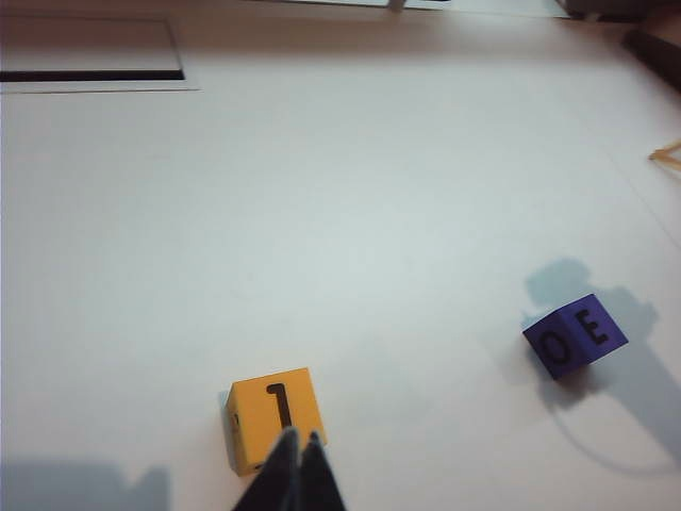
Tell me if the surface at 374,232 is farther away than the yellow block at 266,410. Yes.
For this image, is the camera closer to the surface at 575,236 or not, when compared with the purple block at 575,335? No.
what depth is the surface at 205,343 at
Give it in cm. 37.1cm.
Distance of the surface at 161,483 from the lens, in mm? 315mm.
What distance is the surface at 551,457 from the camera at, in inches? 16.0in.
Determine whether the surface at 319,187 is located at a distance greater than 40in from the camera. No.
